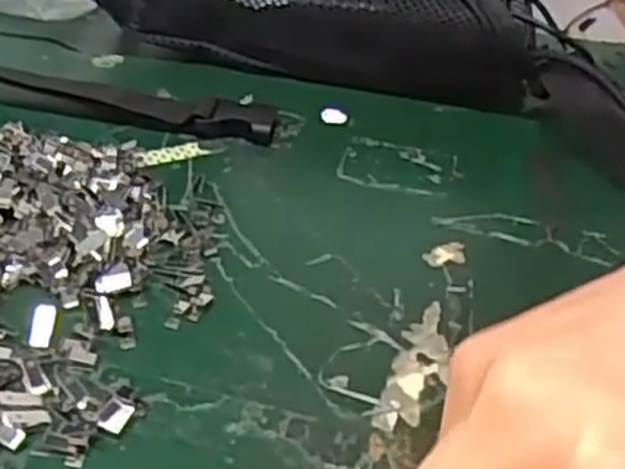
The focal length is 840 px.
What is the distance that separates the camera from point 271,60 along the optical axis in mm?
488

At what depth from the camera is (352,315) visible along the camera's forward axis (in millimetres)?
324

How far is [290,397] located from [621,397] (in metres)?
0.16

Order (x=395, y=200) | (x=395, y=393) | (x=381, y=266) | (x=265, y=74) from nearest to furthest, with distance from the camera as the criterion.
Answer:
(x=395, y=393) < (x=381, y=266) < (x=395, y=200) < (x=265, y=74)

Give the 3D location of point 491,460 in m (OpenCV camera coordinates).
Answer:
(0.031, 0.038, 0.152)

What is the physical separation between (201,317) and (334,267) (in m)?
0.06

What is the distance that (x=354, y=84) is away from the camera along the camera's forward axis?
48.5 cm

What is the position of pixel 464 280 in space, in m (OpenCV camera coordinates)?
(0.062, 0.018, 0.347)

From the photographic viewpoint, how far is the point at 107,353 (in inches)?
11.76

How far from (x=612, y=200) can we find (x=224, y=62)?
0.768 ft

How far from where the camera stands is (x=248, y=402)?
0.939ft

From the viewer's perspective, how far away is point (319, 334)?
0.32 m

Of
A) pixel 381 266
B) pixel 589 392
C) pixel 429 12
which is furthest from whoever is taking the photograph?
pixel 429 12

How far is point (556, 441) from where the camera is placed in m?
0.14

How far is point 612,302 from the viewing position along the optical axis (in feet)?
0.58

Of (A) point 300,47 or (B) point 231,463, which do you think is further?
(A) point 300,47

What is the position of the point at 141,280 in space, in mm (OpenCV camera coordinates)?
(-66, 17, 327)

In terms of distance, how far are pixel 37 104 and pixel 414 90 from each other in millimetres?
210

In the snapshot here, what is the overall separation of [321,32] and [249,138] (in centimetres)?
8.5

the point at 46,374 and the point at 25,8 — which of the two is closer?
the point at 46,374

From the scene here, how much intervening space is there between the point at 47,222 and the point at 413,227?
0.15 metres

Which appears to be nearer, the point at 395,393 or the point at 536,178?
the point at 395,393

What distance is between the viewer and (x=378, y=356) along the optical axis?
0.31 meters
